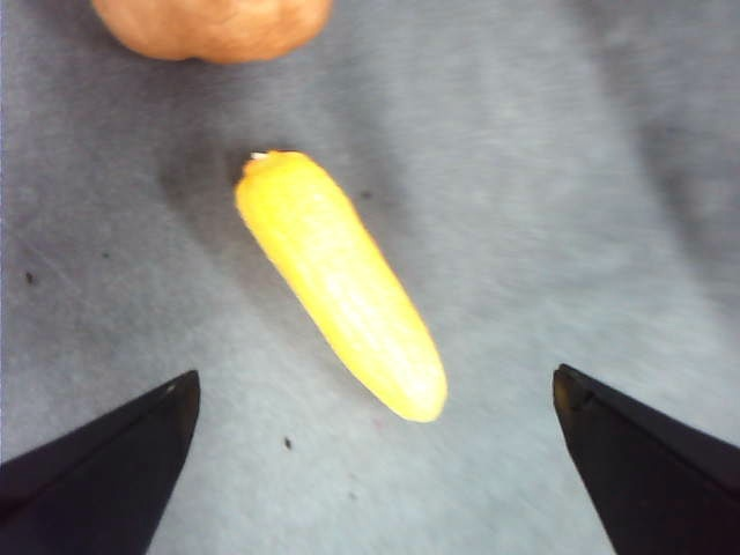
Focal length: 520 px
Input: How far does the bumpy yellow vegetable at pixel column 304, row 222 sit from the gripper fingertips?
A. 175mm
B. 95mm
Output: B
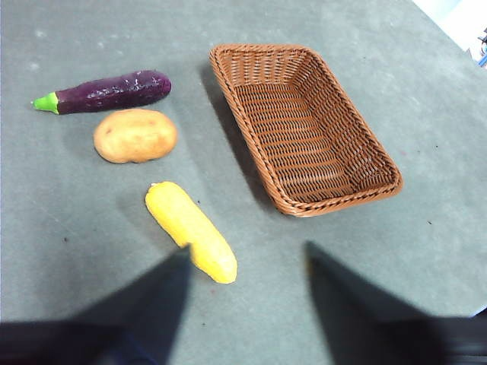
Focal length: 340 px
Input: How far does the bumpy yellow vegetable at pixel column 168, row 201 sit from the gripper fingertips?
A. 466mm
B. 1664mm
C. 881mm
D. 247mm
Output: D
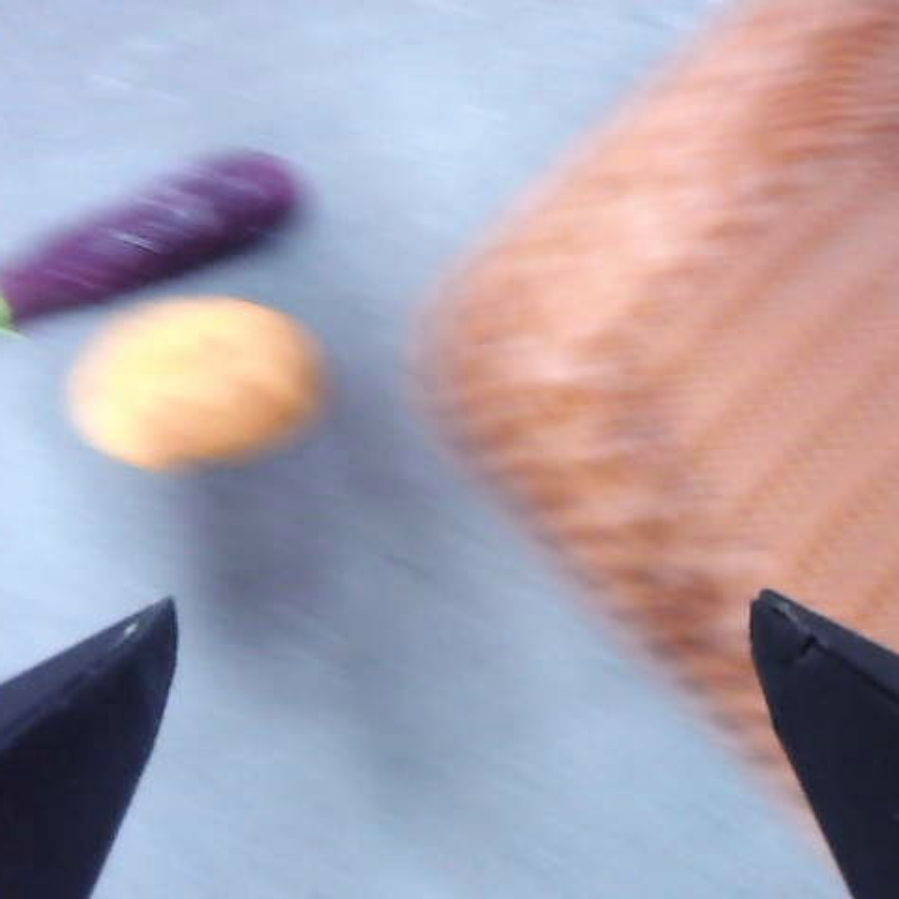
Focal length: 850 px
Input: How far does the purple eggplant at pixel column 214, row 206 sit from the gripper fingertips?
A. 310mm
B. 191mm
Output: A
